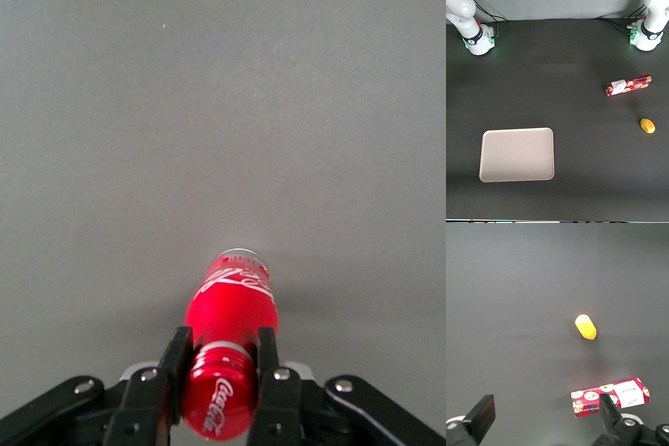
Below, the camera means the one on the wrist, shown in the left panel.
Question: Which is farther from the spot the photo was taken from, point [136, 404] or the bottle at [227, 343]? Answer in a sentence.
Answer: Checking point [136, 404] against the bottle at [227, 343], the farther from the camera turns out to be the bottle at [227, 343].

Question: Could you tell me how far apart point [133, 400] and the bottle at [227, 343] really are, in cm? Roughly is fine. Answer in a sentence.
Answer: The segment joining point [133, 400] and the bottle at [227, 343] has a length of 4 cm.

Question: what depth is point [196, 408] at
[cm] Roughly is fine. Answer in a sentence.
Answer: The camera sees point [196, 408] at a depth of 12 cm.

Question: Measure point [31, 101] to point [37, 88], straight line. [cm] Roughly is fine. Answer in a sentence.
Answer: Going straight from point [31, 101] to point [37, 88] covers 1 cm.

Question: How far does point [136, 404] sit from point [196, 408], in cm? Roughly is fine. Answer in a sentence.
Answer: Point [196, 408] and point [136, 404] sit about 3 cm from each other.

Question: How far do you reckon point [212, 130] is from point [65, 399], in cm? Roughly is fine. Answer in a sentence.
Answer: A string stretched from point [212, 130] to point [65, 399] would measure 23 cm.

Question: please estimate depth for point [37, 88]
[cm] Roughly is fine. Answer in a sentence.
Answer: The distance from the camera to point [37, 88] is 30 cm.

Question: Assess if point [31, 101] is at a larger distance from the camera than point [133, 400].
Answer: yep

